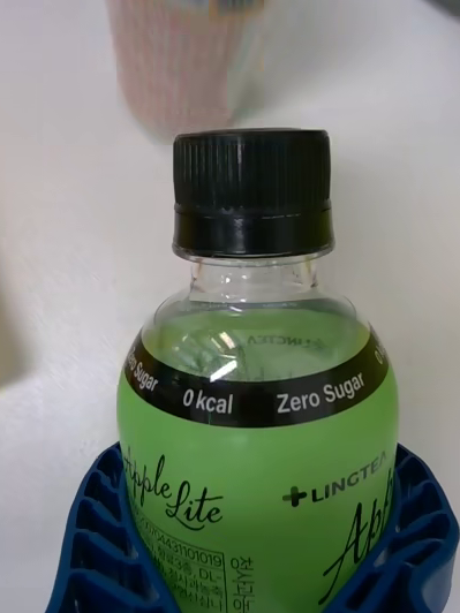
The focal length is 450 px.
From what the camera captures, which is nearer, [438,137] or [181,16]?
[181,16]

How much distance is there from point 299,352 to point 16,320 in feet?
0.450

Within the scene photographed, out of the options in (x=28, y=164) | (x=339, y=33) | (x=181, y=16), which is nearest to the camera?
(x=181, y=16)

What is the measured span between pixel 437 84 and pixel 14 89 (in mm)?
195

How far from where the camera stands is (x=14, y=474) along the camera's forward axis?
18.4 centimetres

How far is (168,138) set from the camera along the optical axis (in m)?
0.187

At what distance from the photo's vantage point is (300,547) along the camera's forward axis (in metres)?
0.090

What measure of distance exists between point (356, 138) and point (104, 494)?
0.598ft

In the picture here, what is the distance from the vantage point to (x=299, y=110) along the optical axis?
205 mm

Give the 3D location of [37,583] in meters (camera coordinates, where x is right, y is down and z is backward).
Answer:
(-0.077, 0.111, -0.184)

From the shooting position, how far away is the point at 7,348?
0.184 metres

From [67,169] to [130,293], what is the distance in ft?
0.189

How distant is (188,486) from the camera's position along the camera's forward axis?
0.089 meters

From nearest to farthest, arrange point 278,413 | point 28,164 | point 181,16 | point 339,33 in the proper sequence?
point 278,413, point 181,16, point 28,164, point 339,33

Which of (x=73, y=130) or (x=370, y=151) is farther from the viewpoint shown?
(x=370, y=151)

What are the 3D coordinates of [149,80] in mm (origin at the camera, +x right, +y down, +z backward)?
(-26, -72, -142)

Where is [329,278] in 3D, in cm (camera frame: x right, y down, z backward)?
(4.6, -1.3, -20.6)

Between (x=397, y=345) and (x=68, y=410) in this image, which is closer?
(x=68, y=410)

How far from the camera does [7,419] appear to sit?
0.601 ft

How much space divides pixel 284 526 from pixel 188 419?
0.028 meters

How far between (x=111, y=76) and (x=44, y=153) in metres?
0.044

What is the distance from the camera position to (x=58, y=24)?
187mm

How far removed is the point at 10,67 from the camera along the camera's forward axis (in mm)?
184
